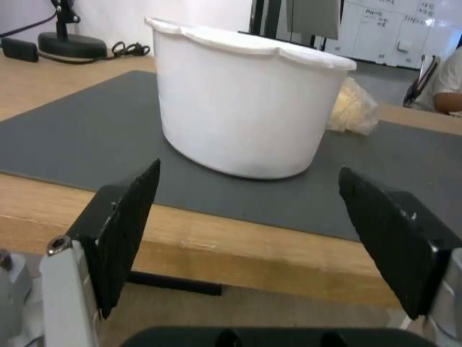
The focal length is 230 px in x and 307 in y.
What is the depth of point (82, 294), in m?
0.063
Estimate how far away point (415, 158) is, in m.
0.355
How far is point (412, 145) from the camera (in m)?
0.409
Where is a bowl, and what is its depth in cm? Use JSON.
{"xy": [245, 97], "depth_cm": 18.8}
